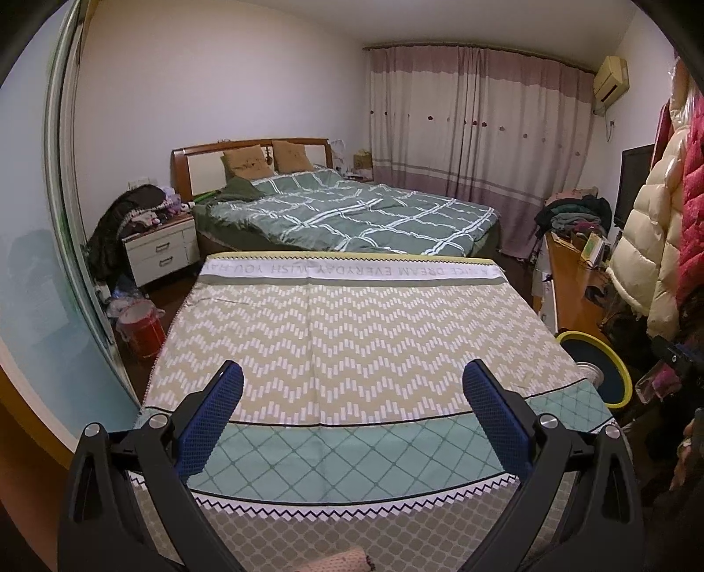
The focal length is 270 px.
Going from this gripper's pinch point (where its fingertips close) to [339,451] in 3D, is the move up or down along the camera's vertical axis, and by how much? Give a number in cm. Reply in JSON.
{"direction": "down", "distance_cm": 11.6}

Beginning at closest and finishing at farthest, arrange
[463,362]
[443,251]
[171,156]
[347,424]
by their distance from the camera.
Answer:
[347,424] < [463,362] < [443,251] < [171,156]

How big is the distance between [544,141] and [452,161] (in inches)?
46.28

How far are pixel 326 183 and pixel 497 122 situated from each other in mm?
2064

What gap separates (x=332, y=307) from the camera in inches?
16.61

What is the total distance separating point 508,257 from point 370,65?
3137mm

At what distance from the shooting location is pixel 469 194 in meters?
2.80

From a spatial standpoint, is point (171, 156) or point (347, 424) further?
point (171, 156)

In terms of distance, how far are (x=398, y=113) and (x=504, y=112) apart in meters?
1.36

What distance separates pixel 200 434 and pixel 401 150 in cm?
361.5

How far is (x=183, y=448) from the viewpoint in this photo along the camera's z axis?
0.06 m

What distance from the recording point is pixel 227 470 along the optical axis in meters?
0.19

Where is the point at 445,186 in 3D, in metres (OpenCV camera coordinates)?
(1.154, -1.244, 2.942)

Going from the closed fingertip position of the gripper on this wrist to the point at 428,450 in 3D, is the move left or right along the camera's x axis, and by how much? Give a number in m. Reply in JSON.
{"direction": "right", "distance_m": 0.077}

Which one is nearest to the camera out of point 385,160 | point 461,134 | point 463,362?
point 463,362

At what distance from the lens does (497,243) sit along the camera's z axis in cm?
206.6

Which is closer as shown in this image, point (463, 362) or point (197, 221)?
point (463, 362)

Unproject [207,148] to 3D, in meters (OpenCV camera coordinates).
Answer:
(-1.222, -1.213, 1.857)

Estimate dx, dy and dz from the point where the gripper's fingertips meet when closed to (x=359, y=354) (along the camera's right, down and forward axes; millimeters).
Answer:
(13, 47, 206)

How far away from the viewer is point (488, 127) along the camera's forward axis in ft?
7.72

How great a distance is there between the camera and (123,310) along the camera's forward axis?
43.14 inches

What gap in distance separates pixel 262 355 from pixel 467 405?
0.835 ft

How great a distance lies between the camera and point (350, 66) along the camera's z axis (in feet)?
8.78

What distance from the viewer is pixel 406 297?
0.46 meters

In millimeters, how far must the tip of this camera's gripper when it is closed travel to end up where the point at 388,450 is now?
154

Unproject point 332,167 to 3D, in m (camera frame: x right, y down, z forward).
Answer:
(-0.212, -1.530, 3.139)

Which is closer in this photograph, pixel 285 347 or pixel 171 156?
pixel 285 347
